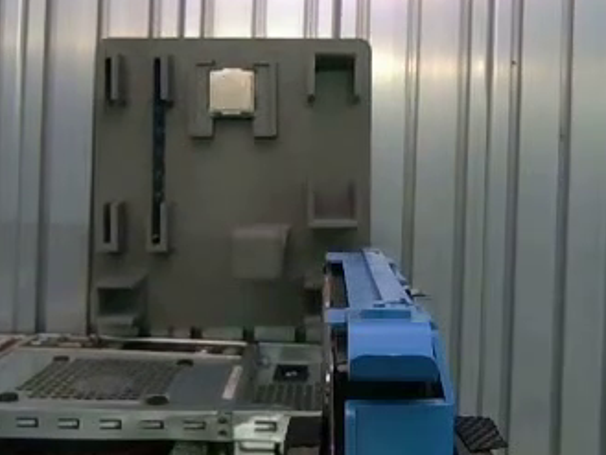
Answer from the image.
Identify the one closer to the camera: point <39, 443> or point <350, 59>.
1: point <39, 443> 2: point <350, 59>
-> 1
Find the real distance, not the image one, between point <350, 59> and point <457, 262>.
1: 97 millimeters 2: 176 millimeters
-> 2
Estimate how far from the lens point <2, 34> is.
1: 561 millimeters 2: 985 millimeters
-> 1
